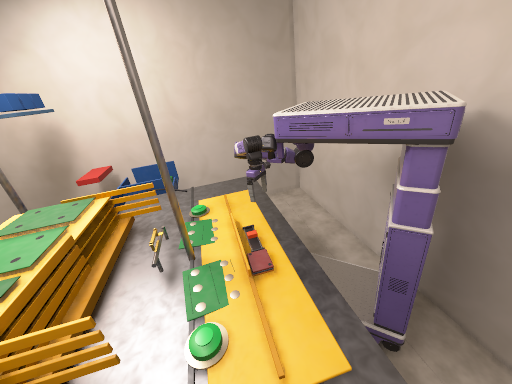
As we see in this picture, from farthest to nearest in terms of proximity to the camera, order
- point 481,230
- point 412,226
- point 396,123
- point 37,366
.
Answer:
point 481,230 > point 412,226 > point 396,123 > point 37,366

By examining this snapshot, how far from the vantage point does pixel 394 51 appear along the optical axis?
60.32 inches

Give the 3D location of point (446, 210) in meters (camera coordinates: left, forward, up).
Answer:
(-1.227, 1.423, -0.119)

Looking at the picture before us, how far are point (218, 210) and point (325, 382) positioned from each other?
115.1 cm

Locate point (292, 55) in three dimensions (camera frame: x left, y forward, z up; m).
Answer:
(-0.483, 2.919, 1.805)

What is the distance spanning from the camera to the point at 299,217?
2934 mm

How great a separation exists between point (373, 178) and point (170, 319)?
1907 millimetres

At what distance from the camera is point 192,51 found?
103.39 inches

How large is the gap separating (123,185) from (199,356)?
1948 millimetres

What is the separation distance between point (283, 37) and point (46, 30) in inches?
101.00

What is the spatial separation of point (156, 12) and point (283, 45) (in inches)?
59.30

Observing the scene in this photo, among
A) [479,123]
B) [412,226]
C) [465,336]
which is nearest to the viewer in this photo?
[412,226]

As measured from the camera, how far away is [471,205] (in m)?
1.276

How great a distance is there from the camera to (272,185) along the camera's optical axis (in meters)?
3.608

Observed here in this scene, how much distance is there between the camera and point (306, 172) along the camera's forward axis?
3374 millimetres

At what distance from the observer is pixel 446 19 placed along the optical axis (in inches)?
47.10

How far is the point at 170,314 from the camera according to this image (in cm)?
89.4

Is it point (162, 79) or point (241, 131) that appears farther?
point (241, 131)

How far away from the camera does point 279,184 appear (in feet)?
11.921

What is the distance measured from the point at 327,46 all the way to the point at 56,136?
321.3 centimetres

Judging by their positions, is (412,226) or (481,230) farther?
(481,230)

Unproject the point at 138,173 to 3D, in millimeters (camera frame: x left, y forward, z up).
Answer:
(1379, 2590, 217)

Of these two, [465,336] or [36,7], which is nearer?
[465,336]
